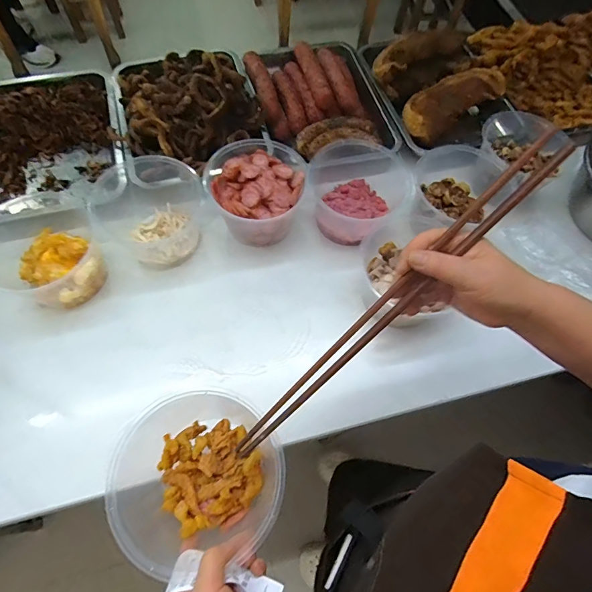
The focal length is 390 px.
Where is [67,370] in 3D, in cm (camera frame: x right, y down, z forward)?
(-34.9, 11.4, 58.7)

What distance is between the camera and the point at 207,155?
0.702 m

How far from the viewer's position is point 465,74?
84.8 cm

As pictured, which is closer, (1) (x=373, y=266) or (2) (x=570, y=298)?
(2) (x=570, y=298)

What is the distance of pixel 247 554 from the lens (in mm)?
358

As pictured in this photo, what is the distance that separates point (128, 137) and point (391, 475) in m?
0.781

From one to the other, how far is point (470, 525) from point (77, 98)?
3.026 ft

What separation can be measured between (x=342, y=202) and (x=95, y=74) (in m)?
0.573

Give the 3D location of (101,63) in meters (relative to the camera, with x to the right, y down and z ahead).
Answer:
(-1.049, -1.252, 2.079)

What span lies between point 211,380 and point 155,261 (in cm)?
22.2

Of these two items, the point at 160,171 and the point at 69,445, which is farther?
the point at 160,171

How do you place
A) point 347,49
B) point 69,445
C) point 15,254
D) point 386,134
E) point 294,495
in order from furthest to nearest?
point 294,495, point 347,49, point 386,134, point 15,254, point 69,445

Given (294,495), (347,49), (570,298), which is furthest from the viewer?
(294,495)

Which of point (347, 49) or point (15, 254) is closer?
point (15, 254)

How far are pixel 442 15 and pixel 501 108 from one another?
72.62 inches

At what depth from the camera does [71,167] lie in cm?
74.0

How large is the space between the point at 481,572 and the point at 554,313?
214 millimetres

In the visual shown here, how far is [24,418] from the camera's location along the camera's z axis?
1.831 ft

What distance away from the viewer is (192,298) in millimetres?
638

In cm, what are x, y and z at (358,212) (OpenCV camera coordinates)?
(11.3, -15.1, 69.7)

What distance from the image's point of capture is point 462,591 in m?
0.209

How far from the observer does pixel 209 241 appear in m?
0.685

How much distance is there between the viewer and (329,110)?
2.583 ft
